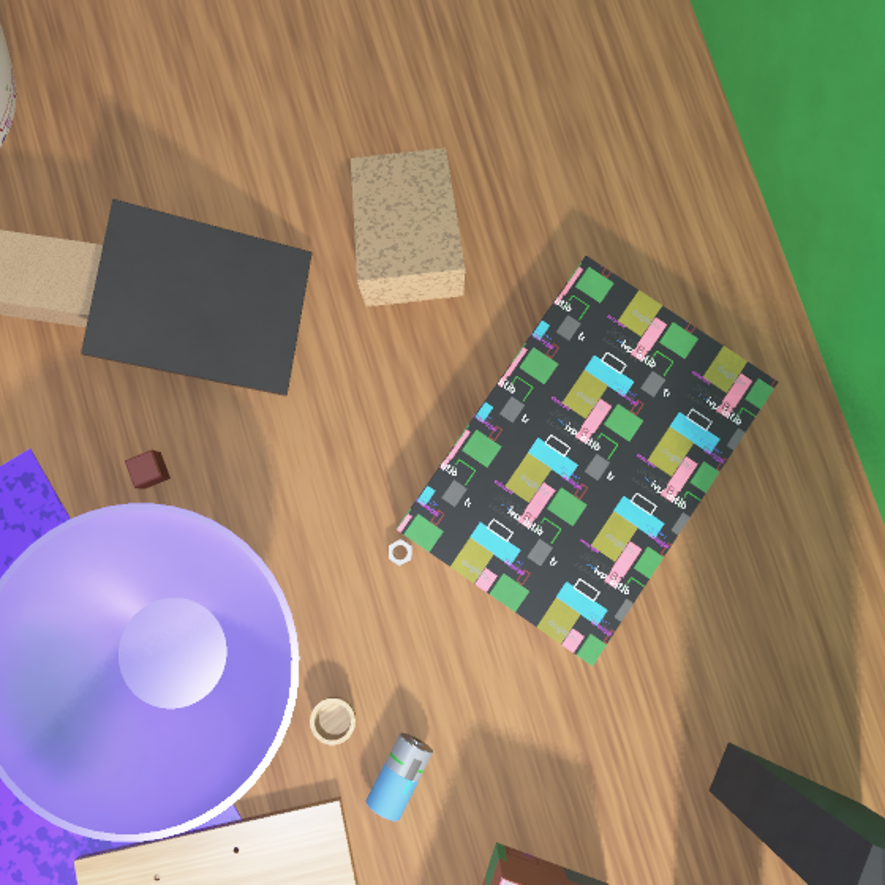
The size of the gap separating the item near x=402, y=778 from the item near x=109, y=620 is 8.5cm.
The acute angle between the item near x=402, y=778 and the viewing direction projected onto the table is 29 deg.
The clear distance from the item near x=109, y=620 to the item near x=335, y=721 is 3.7cm.
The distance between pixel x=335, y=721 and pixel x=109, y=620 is 17.2cm.
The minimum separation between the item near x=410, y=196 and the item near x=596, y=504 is 5.9cm.
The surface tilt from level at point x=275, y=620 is 57 deg.
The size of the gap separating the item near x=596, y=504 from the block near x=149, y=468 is 16.9cm.
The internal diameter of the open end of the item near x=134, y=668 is 19.5cm.
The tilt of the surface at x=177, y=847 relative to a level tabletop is 1 deg.
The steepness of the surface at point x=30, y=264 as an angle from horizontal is 0 deg.
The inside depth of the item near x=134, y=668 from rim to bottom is 7.2cm.
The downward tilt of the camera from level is 83 deg.
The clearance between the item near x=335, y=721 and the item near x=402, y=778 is 2.9cm.
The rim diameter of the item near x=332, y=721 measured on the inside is 2.5cm.
